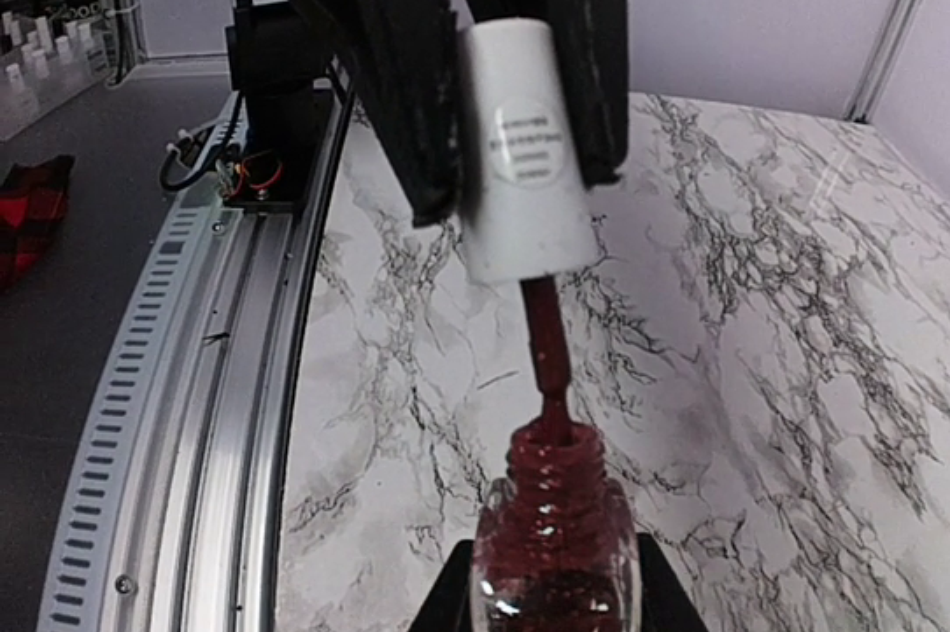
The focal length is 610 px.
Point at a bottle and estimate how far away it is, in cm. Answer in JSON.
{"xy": [554, 561], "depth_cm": 6.5}
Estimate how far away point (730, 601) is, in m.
0.272
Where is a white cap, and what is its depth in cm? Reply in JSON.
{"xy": [523, 212], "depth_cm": 6.7}
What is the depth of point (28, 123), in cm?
48.4
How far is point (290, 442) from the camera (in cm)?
30.5
